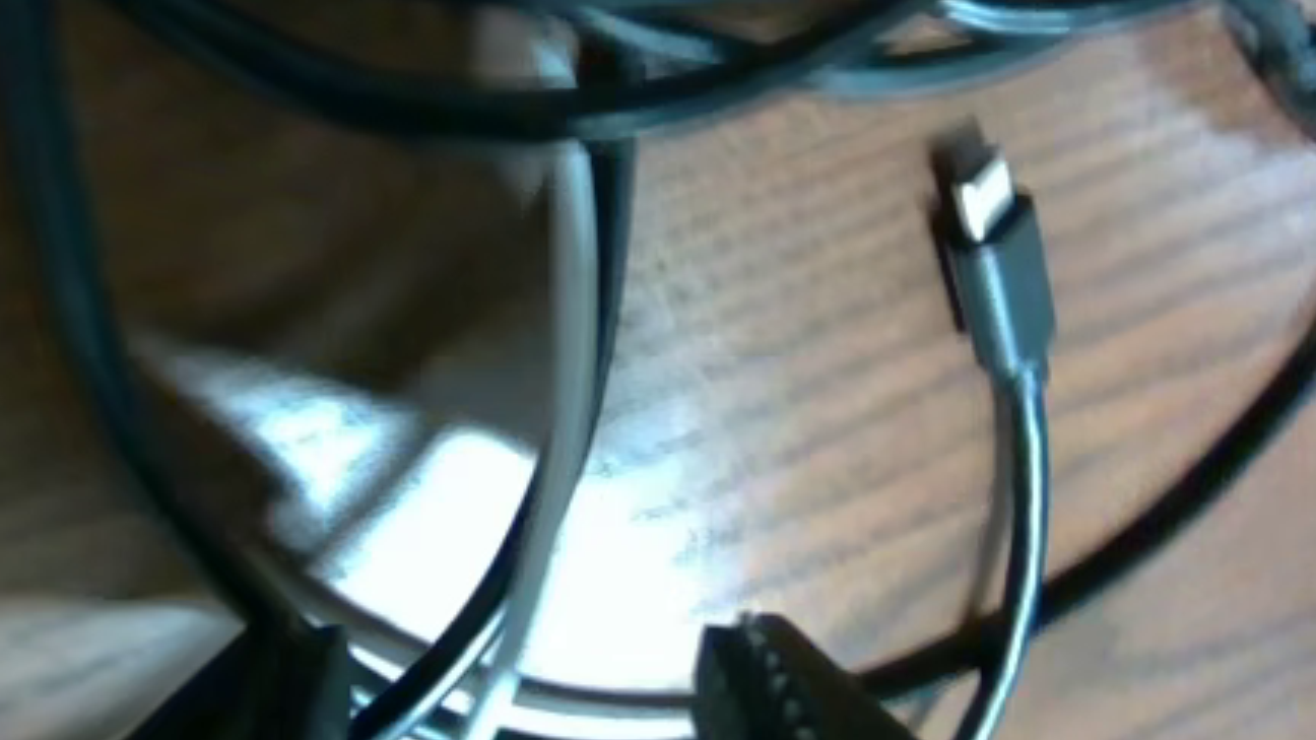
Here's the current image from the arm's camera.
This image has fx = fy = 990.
The estimated depth of the small plug at (988, 242) from the camera is 5 in.
